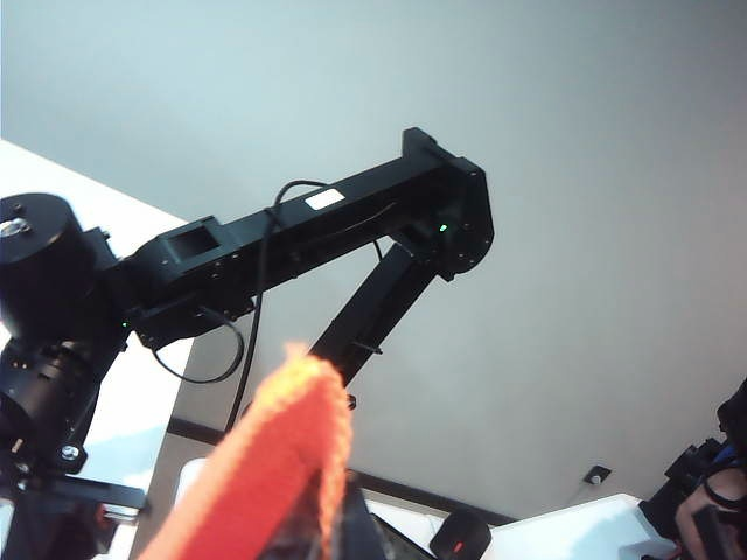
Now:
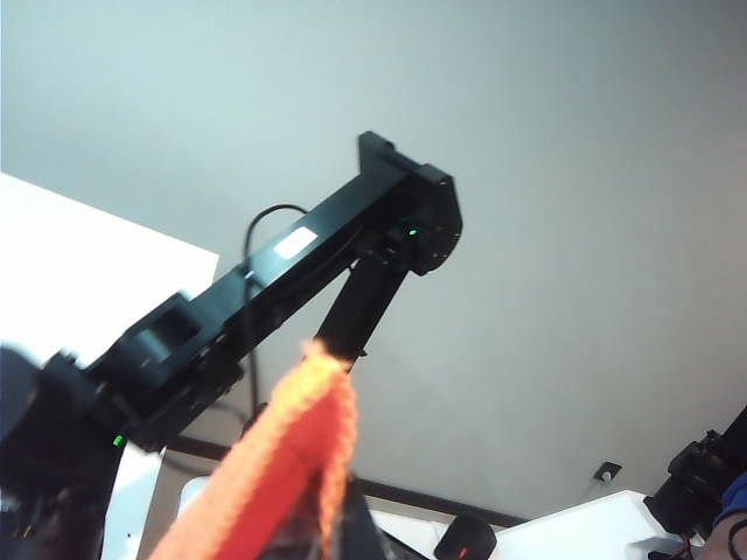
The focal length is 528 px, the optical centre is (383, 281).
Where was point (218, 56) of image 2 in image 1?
[231, 40]
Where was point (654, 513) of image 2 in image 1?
[649, 518]
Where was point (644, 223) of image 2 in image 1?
[649, 229]
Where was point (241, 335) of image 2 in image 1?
moved
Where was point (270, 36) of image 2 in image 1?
[284, 22]
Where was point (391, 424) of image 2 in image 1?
[386, 417]
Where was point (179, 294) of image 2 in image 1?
moved
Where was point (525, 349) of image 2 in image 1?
[523, 349]
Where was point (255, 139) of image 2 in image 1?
[263, 126]
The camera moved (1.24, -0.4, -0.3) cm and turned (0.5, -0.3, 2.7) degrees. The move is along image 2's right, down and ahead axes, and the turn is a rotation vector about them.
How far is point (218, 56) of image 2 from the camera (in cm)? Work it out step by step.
Match in image 1: (231, 40)
Lens distortion: small
With the camera's turn undone = (231, 40) rotated by (-0.5, 0.3, -2.7) degrees = (224, 53)
Parallax in x = 224 - 218 = 6 px, too small to triangulate
Depth ~ 115.7 cm
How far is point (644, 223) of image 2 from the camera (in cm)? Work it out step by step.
Match in image 1: (649, 229)
Lens distortion: small
With the camera's turn undone = (649, 229) rotated by (-0.5, 0.3, -2.7) degrees = (650, 221)
Parallax in x = 650 - 644 = 6 px, too small to triangulate
Depth ~ 150.3 cm
